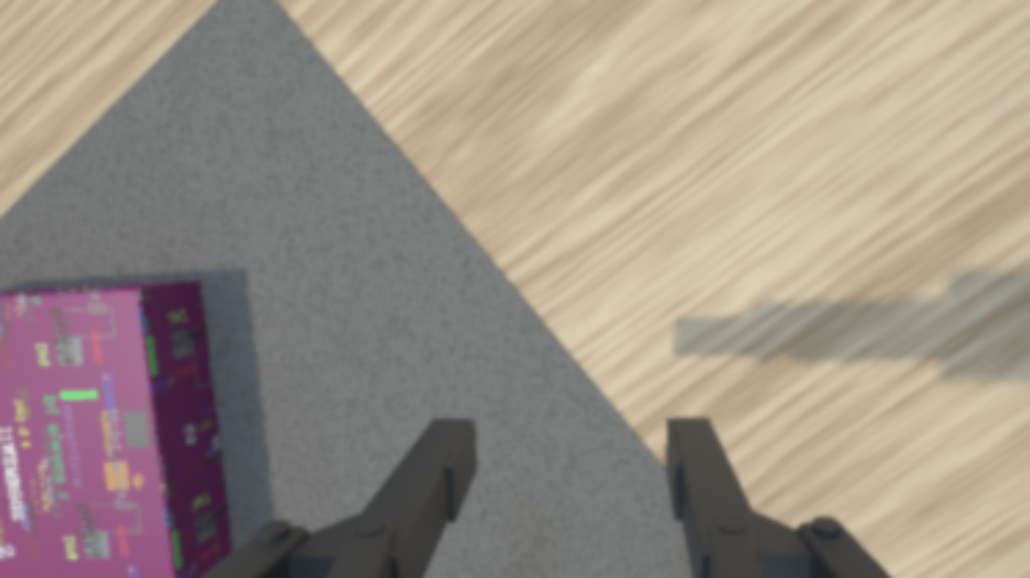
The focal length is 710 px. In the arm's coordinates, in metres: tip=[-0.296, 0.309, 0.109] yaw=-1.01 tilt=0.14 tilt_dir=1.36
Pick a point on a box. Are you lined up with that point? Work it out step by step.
Box: pixel (67, 469)
Going straight down, the gripper lands at: (608, 368)
Offset right in the picture ≈ -0.176 m
Offset up in the picture ≈ -0.029 m
Picture right, in the arm's axes = (cos(yaw), sin(yaw)) = (cos(-1.01), sin(-1.01)) = (0.532, -0.847)
Picture up, in the arm's axes = (-sin(yaw), cos(yaw)) = (0.847, 0.532)
Move = offset right × picture right + offset up × picture up = -0.176 × (0.532, -0.847) + (-0.029) × (0.847, 0.532) = (-0.118, 0.134) m
Goal = tip + move = (-0.296, 0.309) + (-0.118, 0.134) = (-0.414, 0.443) m
Distance to move = √((-0.118)² + 0.134²) = 0.179 m
Lined up (within 0.02 m)? 0.179 ≥ 0.02, so no
